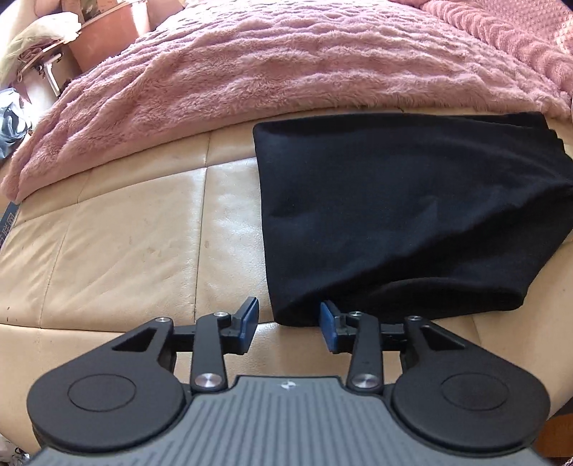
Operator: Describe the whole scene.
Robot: A dark garment lies partly folded on a cream, quilted-looking surface, with a fluffy pink blanket spread along the far side. The two black fingers of a gripper reach in from the bottom of the view. Some other items are partly visible at the upper left.
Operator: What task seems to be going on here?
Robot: Folding or picking up clothing
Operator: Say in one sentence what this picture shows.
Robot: A black gripper is held over a dark piece of clothing lying on a cream padded surface, with a fluffy pink blanket behind it.
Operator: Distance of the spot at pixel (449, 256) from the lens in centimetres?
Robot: 17.5 centimeters
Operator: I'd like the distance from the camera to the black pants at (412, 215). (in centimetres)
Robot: 19.2 centimeters
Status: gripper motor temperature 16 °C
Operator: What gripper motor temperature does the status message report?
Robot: 16 °C
